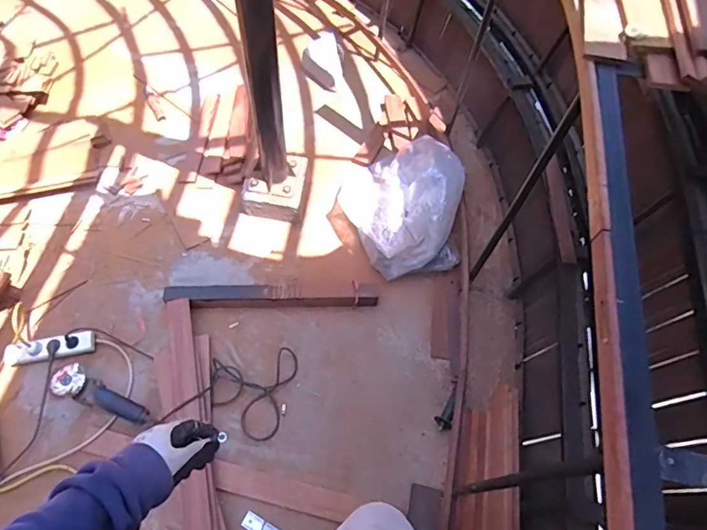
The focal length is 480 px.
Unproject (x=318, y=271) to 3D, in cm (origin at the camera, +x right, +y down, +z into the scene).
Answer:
(-11.4, 1.9, 150.5)

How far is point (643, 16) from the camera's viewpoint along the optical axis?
841 millimetres

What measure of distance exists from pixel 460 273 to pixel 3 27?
222.5 centimetres

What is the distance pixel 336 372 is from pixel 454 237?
0.539m

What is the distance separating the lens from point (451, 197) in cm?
142.6

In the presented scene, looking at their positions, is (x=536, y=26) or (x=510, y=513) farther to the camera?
(x=536, y=26)

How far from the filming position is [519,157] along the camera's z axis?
163.5cm

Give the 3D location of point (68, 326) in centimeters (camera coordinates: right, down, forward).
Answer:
(-84.7, 18.2, 135.6)

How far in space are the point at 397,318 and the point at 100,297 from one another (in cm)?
91.2

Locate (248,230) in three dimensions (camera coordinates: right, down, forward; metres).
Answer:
(-0.349, -0.115, 1.565)

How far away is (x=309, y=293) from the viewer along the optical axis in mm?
1430

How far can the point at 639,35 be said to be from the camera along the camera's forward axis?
0.807 meters

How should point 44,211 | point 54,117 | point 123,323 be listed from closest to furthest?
point 123,323 → point 44,211 → point 54,117

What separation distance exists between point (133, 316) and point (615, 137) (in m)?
1.278

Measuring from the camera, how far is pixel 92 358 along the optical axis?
131.3 cm

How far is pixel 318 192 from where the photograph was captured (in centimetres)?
164.7

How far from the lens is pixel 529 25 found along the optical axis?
156.2 centimetres

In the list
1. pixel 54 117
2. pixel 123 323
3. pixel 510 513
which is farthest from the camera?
pixel 54 117

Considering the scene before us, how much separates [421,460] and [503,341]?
41.9cm

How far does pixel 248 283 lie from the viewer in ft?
4.788

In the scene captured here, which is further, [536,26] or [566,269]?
[536,26]

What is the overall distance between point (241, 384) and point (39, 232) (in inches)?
33.71
